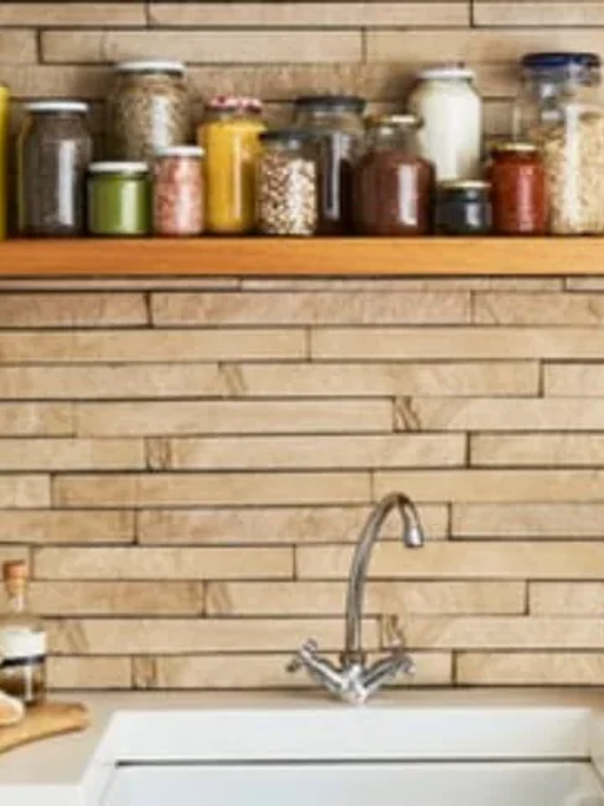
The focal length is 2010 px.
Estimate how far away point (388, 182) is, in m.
2.533
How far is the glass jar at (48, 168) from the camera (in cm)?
258.0
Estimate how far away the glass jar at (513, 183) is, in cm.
254.1
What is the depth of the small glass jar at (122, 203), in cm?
254.7
